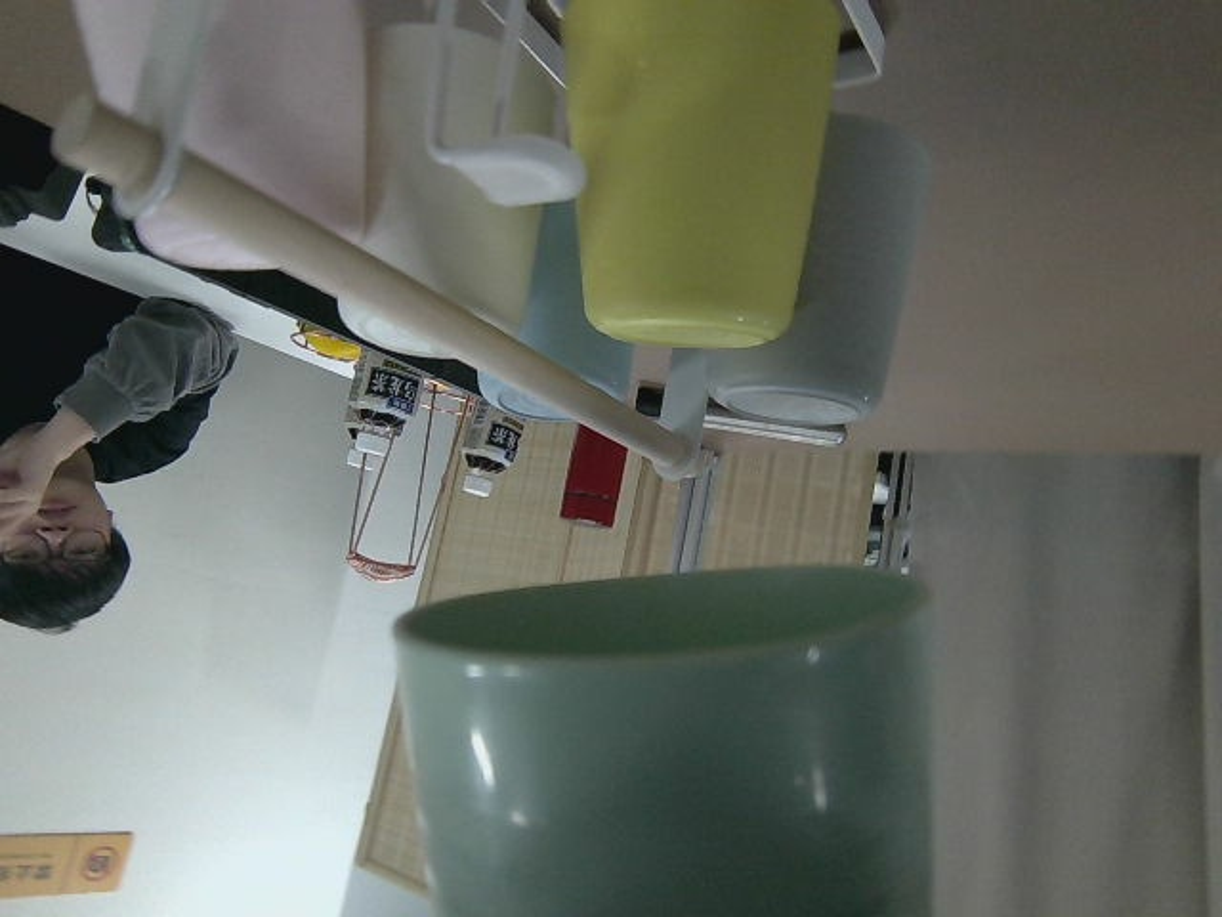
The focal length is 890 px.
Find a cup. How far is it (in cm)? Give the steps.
Position in the image: (821, 377)
Edges: (769, 421), (916, 142)
Span in the image = sqrt((916 - 769)^2 + (421 - 142)^2) = 315 px
True span: about 10.1 cm
Distance = focal length * true span / span in the image = 890 * 10.1 / 315 = 28.5 cm
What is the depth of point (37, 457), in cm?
112.4
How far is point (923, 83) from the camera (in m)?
0.36
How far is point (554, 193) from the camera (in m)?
0.19
